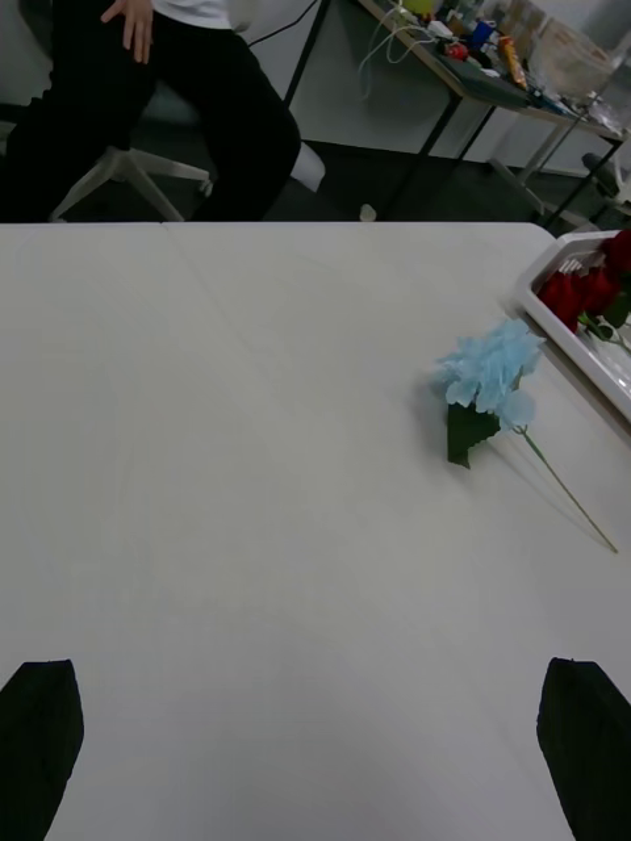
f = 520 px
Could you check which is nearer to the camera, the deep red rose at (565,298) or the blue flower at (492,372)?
blue flower
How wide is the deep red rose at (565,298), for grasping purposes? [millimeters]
70
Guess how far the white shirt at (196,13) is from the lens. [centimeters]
106.8
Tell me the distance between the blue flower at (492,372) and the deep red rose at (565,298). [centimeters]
34.9
